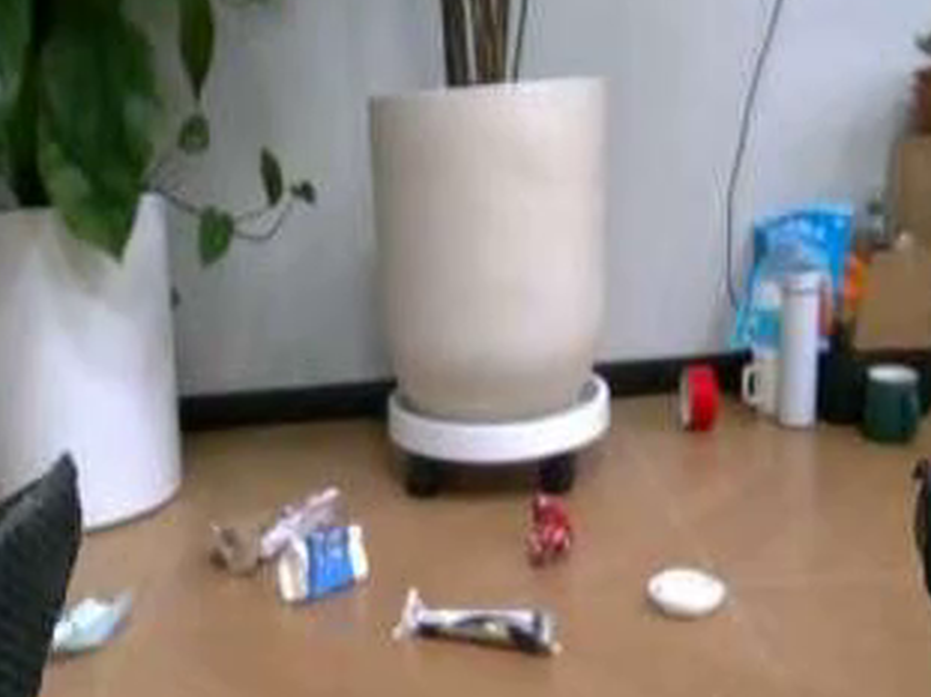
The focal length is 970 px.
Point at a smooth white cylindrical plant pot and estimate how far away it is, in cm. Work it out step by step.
Location: (492, 172)
Opposite edges: (378, 249), (603, 249)
Apparent span = 603 - 378 = 225 px
True span: about 36.5 cm
Distance from the camera = focal length * true span / apparent span = 970 * 36.5 / 225 = 157.4 cm
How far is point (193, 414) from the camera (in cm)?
210.5
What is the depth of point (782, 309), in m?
1.79
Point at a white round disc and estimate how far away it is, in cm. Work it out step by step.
Location: (684, 590)
Opposite edges: (648, 593), (725, 593)
Apparent span = 725 - 648 = 77 px
True span: about 9.5 cm
Distance from the camera = focal length * true span / apparent span = 970 * 9.5 / 77 = 119.7 cm
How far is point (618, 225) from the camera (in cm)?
201.4
